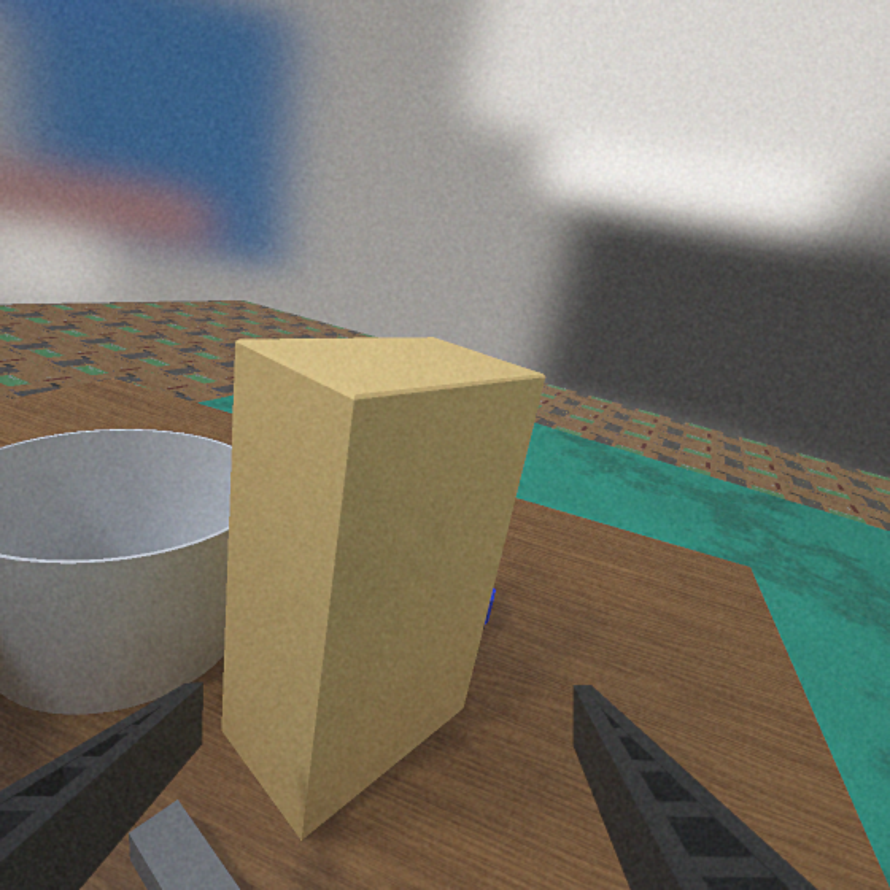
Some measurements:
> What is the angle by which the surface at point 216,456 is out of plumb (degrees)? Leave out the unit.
2
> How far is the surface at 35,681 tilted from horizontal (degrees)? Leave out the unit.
81
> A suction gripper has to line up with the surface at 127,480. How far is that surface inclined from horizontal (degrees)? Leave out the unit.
85
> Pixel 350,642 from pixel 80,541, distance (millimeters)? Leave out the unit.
176
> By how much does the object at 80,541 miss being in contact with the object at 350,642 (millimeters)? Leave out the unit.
19
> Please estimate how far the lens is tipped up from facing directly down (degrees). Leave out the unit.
69
